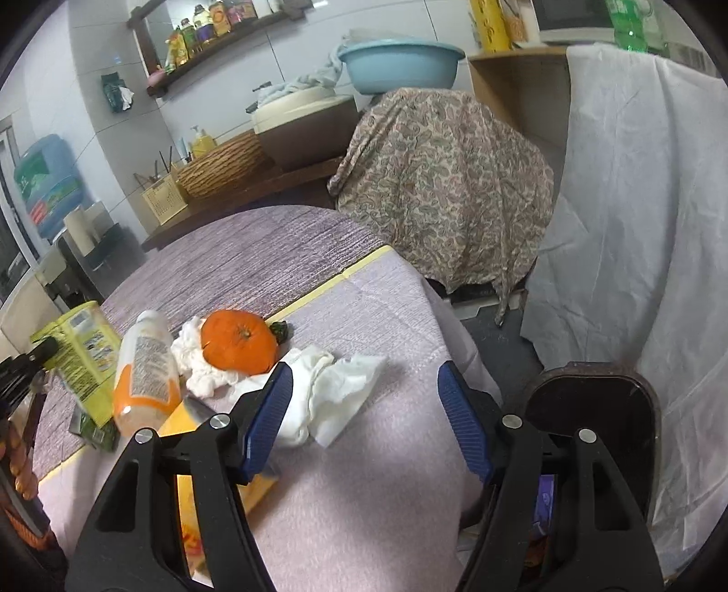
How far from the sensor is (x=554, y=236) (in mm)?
485

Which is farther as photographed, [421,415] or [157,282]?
[157,282]

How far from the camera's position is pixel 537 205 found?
2.119ft

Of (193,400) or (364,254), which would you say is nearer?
(193,400)

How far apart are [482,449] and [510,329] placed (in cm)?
96.2

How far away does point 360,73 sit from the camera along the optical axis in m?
0.573

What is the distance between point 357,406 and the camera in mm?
147

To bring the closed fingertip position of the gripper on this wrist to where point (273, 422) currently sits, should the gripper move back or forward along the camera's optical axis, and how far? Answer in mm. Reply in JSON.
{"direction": "back", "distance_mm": 39}

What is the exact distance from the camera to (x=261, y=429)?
0.256 ft

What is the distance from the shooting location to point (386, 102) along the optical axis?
1.781 feet

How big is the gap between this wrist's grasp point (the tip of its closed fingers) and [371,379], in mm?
13

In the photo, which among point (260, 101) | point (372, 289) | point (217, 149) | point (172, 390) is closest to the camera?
point (172, 390)

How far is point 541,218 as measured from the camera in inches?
26.12

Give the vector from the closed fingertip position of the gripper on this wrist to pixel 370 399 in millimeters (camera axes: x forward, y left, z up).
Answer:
(34, -2, -28)

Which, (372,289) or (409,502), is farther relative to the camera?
(372,289)

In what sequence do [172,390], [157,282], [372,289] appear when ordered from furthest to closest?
[157,282], [372,289], [172,390]

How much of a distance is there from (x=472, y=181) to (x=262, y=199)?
55.4 centimetres

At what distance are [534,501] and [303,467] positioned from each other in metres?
0.135

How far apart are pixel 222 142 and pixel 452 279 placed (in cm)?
108.0

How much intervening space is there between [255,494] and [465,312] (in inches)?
39.12

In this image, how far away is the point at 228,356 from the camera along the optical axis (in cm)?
17.2

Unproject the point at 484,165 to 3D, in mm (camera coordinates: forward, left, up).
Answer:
(592, -293, 315)

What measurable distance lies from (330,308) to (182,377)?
144 mm

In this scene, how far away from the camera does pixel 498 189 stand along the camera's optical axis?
61.8 cm

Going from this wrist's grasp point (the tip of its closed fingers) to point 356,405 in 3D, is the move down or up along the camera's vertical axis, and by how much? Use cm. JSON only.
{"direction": "down", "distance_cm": 2.5}

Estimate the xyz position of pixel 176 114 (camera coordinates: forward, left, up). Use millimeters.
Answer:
(843, 846, 806)

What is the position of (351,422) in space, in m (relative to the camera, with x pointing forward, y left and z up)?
(0.155, 0.008, -0.077)
